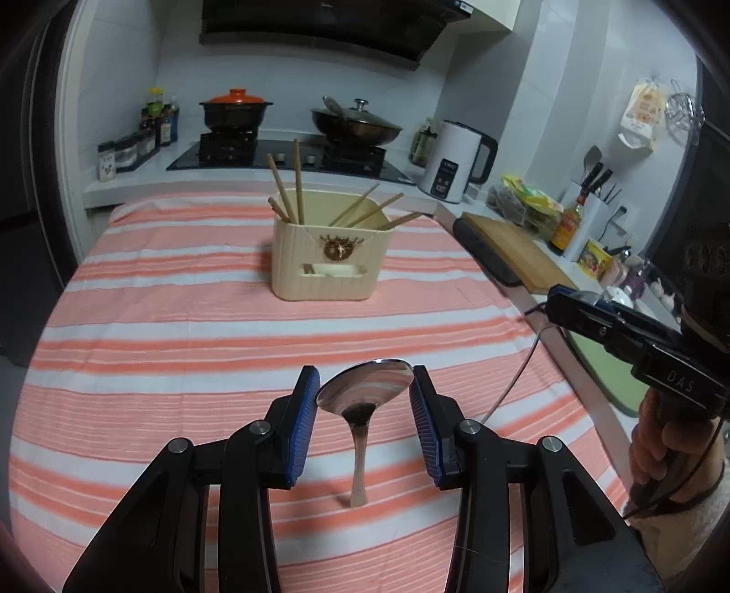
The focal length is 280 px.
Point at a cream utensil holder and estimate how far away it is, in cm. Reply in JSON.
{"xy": [318, 262], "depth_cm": 37.0}
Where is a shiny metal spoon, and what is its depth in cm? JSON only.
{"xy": [353, 394], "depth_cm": 10.4}
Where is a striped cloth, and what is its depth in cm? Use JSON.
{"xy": [168, 336], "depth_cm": 29.6}
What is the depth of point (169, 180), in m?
0.520
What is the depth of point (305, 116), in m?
0.985
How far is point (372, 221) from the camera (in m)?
0.434
